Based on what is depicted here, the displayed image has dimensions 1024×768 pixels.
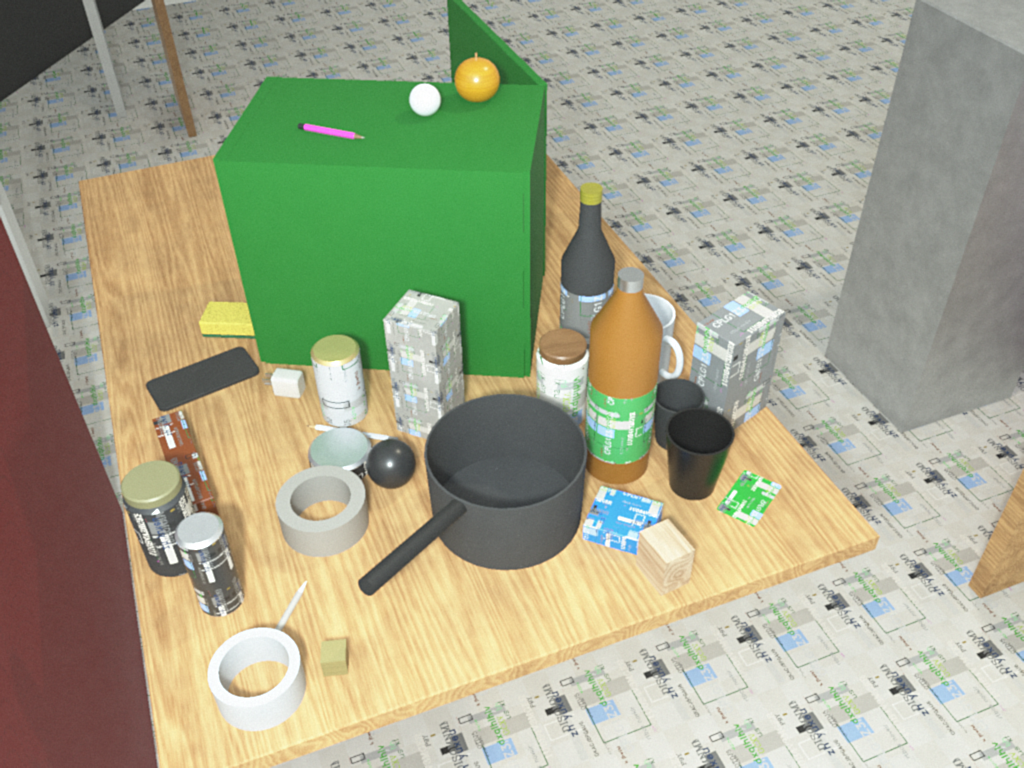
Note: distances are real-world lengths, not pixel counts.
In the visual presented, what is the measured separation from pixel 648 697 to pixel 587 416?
41.36 inches

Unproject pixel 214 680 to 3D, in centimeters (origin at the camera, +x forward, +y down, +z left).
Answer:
(106.0, 31.6, 31.7)

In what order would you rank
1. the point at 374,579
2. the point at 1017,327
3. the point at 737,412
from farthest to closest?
the point at 1017,327 → the point at 737,412 → the point at 374,579

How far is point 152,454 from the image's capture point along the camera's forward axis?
138.1 cm

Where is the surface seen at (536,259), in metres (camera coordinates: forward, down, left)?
(1.481, -0.185, -0.036)

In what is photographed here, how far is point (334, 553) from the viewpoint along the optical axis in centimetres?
124.3

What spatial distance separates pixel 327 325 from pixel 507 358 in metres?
0.27

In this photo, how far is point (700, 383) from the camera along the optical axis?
1.36 meters

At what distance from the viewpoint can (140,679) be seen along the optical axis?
6.866 feet

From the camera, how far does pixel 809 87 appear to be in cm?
427.7

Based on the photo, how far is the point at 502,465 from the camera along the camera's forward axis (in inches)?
53.19

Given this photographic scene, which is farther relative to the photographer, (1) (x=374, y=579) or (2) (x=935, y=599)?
(2) (x=935, y=599)

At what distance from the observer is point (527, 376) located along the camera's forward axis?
58.77 inches

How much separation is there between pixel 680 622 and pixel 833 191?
2.02m

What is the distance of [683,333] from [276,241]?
2.089ft

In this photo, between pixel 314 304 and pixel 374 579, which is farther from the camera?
pixel 314 304

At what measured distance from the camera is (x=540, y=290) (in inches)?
63.90
